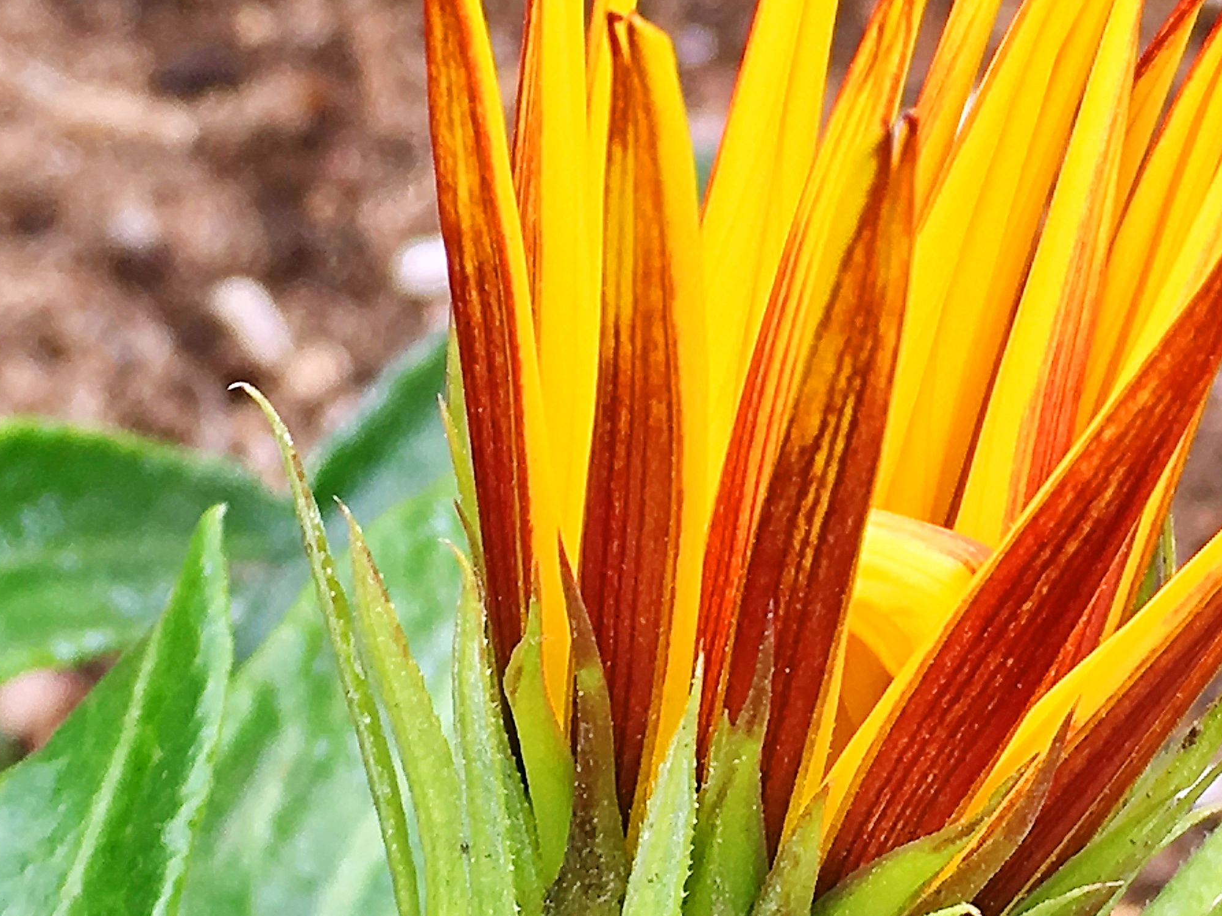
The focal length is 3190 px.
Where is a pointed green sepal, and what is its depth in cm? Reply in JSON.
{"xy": [359, 716], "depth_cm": 10.2}
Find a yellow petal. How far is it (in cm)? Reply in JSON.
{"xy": [563, 176], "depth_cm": 9.4}
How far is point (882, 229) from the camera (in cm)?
8.5
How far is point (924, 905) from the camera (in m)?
0.098
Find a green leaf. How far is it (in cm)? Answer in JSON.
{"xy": [2, 546], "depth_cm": 15.7}
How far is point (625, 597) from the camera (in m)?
0.095
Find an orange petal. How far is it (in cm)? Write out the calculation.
Location: (647, 406)
Endpoints: (627, 804), (647, 28)
Span in pixels = sqrt((647 - 627)^2 + (804 - 28)^2) = 776 px
Actual span ≈ 2.2 cm
Depth = focal length * actual span / span in pixels = 3190 * 2.2 / 776 = 9.0 cm
